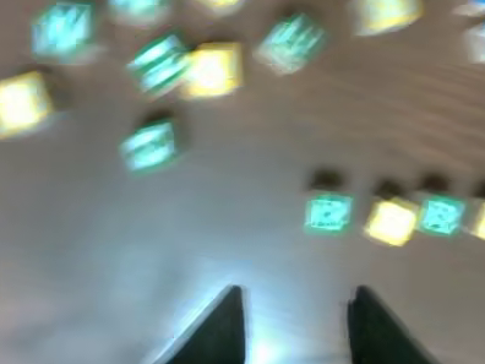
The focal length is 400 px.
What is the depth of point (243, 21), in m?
0.316
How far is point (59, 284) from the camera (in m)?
0.322
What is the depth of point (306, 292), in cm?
34.9
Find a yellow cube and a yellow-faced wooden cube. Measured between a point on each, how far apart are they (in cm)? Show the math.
Yellow cube: pixel (391, 226), depth ≈ 32.0 cm
Yellow-faced wooden cube: pixel (387, 3), depth ≈ 29.8 cm
Offset in the image plane ≈ 17.1 cm
Depth offset = 32.0 − 29.8 = 2.2 cm
Total distance = √(offset in the image plane² + depth offset²) = √(17.1² + 2.2²) = 17.2 cm
